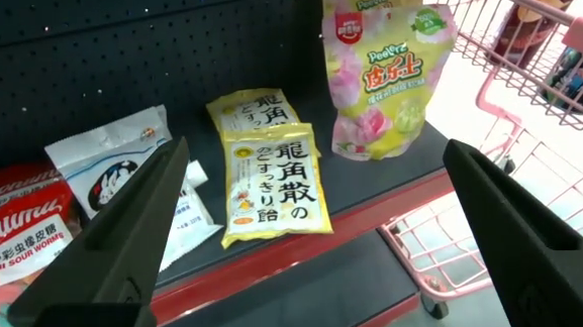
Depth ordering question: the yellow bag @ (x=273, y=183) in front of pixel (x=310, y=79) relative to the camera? yes
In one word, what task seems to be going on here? shopping
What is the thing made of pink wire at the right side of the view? a shopping cart
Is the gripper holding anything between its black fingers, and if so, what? nothing, it looks empty
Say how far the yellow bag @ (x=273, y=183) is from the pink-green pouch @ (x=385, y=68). around 20.5 cm
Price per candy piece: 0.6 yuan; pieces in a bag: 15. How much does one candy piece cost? 0.6 yuan
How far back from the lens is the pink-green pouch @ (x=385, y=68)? around 41.9 cm
